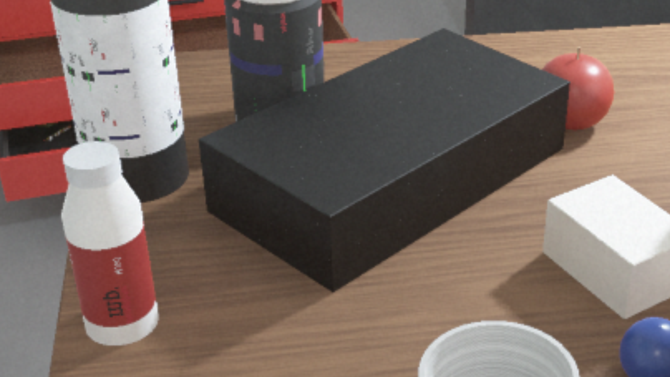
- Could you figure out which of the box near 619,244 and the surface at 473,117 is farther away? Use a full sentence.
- Of the box near 619,244 and the surface at 473,117, the one with the larger depth is the surface at 473,117.
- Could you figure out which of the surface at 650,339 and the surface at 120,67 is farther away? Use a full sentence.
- Of the surface at 650,339 and the surface at 120,67, the one with the larger depth is the surface at 120,67.
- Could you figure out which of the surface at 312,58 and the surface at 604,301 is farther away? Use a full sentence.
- Of the surface at 312,58 and the surface at 604,301, the one with the larger depth is the surface at 312,58.
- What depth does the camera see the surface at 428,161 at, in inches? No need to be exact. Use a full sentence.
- The surface at 428,161 lies at roughly 29 inches from the camera.
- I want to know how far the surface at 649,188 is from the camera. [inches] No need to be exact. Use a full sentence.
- Relative to the camera, the surface at 649,188 sits at a depth of 32 inches.
